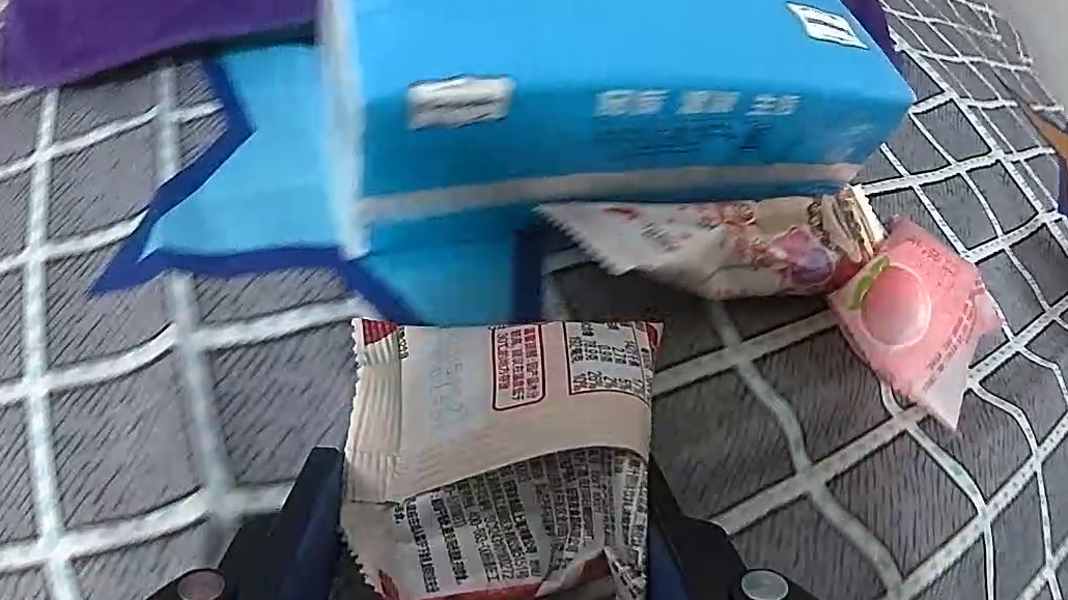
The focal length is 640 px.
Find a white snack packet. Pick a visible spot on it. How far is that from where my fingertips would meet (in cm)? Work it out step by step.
Where the fingertips would meet: pixel (478, 469), depth ≈ 13.1 cm
White snack packet: pixel (494, 445), depth ≈ 10.1 cm
Forward = object depth − fingertip depth = 10.1 − 13.1 = -3.0 cm
Right of the fingertips ≈ 0.3 cm
Down from the fingertips ≈ -1.2 cm
Total distance = √(forward² + right² + down²) = √((-3.0)² + 0.3² + (-1.2)²) = 3.2 cm
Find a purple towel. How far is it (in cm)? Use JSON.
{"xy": [96, 0], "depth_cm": 14.9}
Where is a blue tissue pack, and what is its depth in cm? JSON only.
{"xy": [517, 57], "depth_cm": 11.5}
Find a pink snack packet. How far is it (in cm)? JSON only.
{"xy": [915, 314], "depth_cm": 14.5}
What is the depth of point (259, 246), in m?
0.148
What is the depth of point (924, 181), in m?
0.210
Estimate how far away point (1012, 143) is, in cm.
24.7
